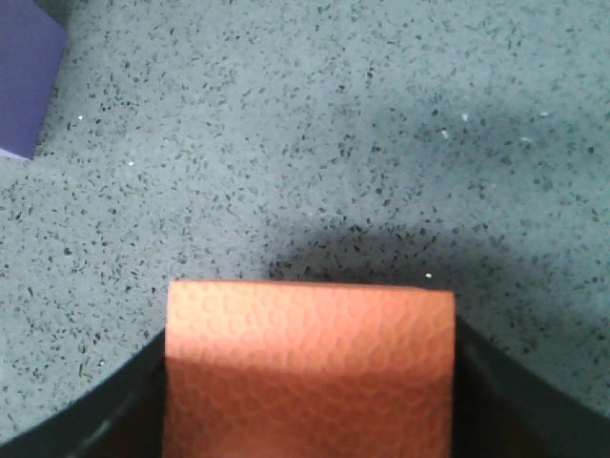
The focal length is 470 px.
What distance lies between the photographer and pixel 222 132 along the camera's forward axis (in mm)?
190

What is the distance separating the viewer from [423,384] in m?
0.080

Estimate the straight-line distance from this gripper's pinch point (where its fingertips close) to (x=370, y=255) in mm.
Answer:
63

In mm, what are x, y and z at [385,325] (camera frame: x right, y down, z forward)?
(17, 22, 96)

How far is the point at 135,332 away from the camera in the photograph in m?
0.181

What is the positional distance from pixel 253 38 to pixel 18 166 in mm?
113

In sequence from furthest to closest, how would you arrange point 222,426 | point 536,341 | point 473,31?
point 473,31 → point 536,341 → point 222,426

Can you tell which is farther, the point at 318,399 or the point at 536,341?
the point at 536,341

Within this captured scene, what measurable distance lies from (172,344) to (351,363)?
3.7 cm

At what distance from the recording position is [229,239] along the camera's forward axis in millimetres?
182

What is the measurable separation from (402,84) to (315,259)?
7.6 cm

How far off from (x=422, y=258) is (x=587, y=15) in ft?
0.362

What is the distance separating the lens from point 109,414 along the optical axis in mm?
74

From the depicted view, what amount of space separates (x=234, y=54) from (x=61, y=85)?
0.077m

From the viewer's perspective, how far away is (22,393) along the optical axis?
183mm

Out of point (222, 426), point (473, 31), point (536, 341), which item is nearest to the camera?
point (222, 426)

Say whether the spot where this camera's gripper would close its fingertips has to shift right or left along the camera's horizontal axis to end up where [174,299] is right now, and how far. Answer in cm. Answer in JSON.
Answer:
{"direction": "left", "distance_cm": 3.0}

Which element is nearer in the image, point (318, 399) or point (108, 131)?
point (318, 399)

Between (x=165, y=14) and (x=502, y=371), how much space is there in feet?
0.627

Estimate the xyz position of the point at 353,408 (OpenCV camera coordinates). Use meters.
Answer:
(0.010, 0.037, 0.093)

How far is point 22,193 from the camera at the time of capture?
7.82 inches

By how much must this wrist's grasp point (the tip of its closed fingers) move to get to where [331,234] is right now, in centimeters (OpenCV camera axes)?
(0.8, -2.6, 6.0)

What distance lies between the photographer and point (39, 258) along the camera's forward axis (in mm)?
193

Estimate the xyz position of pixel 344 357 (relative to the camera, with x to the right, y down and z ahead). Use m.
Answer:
(0.009, 0.028, 0.095)

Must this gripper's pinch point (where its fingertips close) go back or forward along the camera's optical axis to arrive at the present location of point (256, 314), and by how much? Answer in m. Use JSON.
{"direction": "back", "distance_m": 0.018}

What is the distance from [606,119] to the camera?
0.554 feet

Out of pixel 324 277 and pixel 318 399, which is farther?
pixel 324 277
